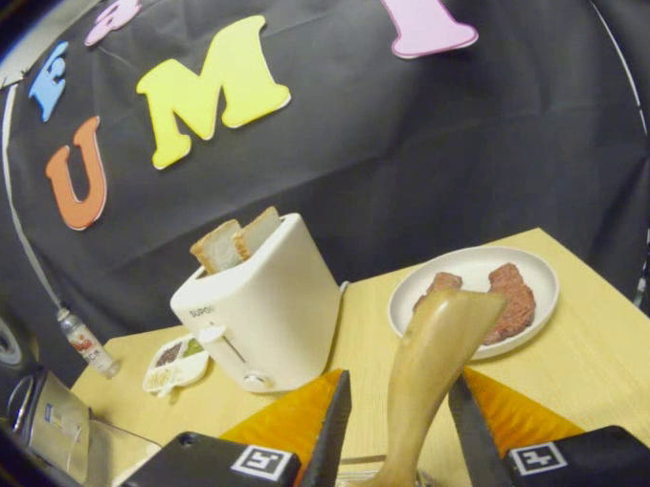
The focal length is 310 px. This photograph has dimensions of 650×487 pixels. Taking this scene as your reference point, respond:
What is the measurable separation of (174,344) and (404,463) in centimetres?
56.3

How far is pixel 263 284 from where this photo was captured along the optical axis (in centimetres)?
29.6

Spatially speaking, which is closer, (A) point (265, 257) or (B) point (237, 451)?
(B) point (237, 451)

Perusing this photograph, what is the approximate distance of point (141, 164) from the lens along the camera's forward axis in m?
0.607

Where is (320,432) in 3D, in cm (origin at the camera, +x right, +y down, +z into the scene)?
(-0.6, 7.4, 8.8)

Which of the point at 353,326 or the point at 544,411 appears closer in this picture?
the point at 544,411

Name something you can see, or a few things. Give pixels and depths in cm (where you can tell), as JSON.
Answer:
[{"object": "white toaster", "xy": [263, 314], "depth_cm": 29.2}, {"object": "plate", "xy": [531, 276], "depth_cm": 32.1}, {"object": "little bottle", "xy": [86, 343]}, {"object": "small divided dish", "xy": [175, 364], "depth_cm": 46.1}, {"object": "wooden spoon", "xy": [436, 333], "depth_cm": 9.8}]

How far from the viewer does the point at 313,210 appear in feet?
1.961

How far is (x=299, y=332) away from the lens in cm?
32.0

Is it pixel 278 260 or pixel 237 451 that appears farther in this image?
pixel 278 260

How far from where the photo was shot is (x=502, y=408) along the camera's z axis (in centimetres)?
8.6

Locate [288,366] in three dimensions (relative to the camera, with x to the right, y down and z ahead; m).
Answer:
(-0.046, 0.153, 0.314)

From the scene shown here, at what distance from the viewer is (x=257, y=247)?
0.353m

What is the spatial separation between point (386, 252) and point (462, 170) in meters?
0.238

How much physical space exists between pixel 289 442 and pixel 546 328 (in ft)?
0.990

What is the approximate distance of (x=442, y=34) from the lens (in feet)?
1.362

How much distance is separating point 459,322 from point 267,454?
3.20 inches

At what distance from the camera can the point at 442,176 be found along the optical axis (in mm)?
529
